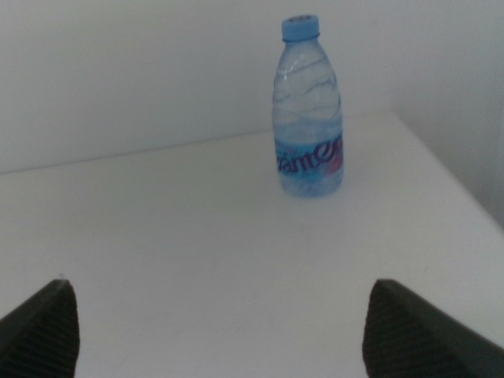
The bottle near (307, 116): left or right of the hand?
Should be right.
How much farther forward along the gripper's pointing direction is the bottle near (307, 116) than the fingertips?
0.330 meters ahead.
